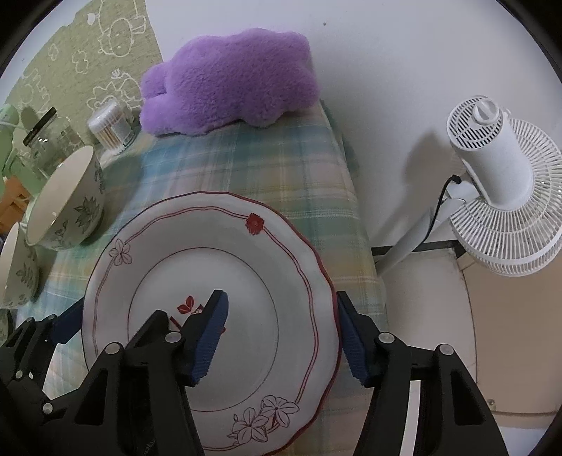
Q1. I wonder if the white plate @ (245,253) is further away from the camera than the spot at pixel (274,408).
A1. yes

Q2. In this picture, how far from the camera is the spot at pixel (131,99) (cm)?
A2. 24.0 centimeters

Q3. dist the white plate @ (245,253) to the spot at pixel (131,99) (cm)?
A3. 34.8 centimeters

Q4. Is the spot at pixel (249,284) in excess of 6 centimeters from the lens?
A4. yes

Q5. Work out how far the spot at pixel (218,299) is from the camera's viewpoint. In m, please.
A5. 0.104 meters

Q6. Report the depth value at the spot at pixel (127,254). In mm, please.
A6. 135 millimeters

